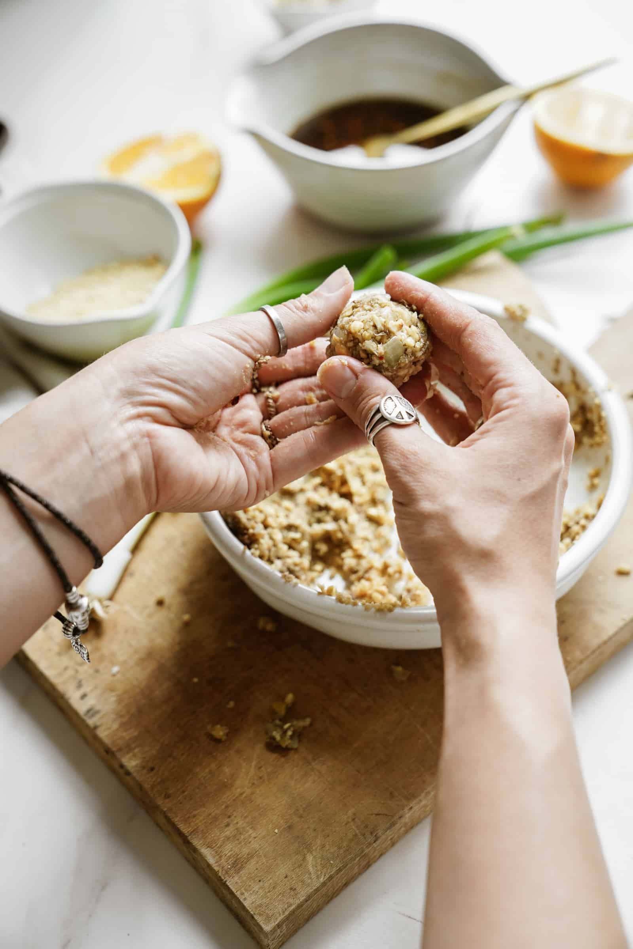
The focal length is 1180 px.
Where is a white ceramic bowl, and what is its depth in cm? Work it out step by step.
Pixel: (356, 77)
Opposite edges: (231, 91), (498, 140)
Span in the image = √((498 − 231)² + (140 − 91)²) = 271 px
Physical span ≈ 15.2 cm
Depth = focal length × physical span / span in the image = 1180 × 15.2 / 271 = 66.2 cm
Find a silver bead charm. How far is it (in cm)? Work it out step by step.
Pixel: (77, 621)
Opposite edges: (74, 586), (84, 662)
Span in the image = √((84 − 74)² + (662 − 586)²) = 77 px
Physical span ≈ 3.0 cm
Depth = focal length × physical span / span in the image = 1180 × 3.0 / 77 = 46.0 cm
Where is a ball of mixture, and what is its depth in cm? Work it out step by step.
Pixel: (381, 336)
Opposite edges: (338, 319), (427, 355)
Span in the image = √((427 − 338)² + (355 − 319)²) = 96 px
Physical span ≈ 4.0 cm
Depth = focal length × physical span / span in the image = 1180 × 4.0 / 96 = 49.2 cm
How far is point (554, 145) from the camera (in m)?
0.667
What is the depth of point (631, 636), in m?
0.543
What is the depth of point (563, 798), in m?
0.402
